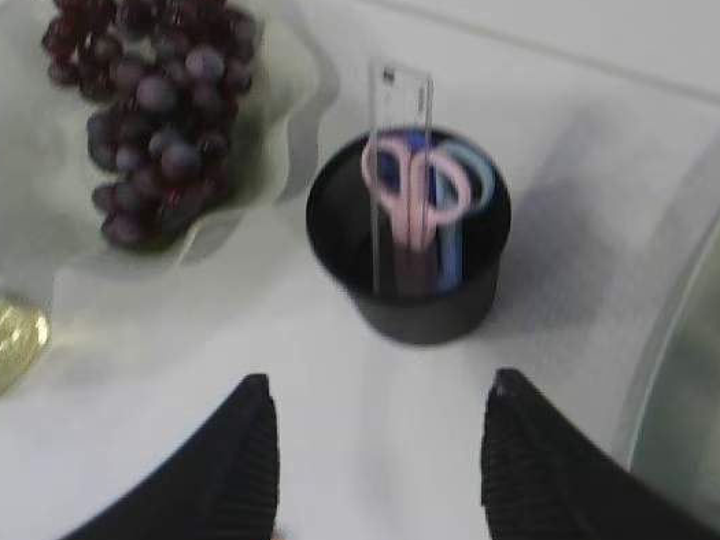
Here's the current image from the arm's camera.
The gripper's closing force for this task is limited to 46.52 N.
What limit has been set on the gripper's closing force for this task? The closing force is limited to 46.52 N.
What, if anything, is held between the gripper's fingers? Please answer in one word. Nothing
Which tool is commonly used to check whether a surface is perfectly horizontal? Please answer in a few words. A spirit level
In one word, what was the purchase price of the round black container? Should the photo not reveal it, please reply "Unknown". Unknown
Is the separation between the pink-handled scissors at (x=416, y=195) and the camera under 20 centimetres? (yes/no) No.
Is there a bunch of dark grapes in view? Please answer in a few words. Yes, there is.
